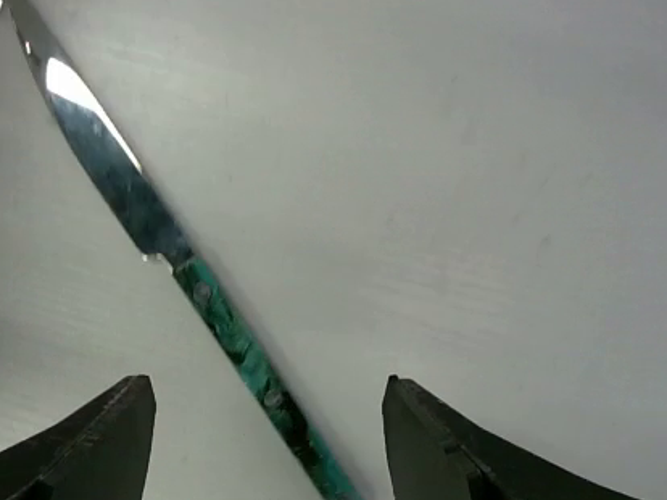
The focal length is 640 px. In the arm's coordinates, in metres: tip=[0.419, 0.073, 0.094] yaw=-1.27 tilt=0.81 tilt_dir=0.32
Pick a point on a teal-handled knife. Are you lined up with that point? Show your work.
Teal-handled knife: pixel (239, 345)
Going straight down, the gripper lands at: (273, 347)
Offset right in the image ≈ -0.012 m
Offset up in the image ≈ 0.001 m
Image right, in the arm's axes = (cos(yaw), sin(yaw)) = (cos(-1.27), sin(-1.27)) = (0.296, -0.955)
Image up, in the arm's axes = (-sin(yaw), cos(yaw)) = (0.955, 0.296)
Move = offset right × image right + offset up × image up = -0.012 × (0.296, -0.955) + 0.001 × (0.955, 0.296) = (-0.003, 0.012) m
New position = tip + move = (0.419, 0.073) + (-0.003, 0.012) = (0.416, 0.085) m
Distance to move = √((-0.003)² + 0.012²) = 0.012 m
Lined up (within 0.02 m)? 0.012 < 0.02, so yes
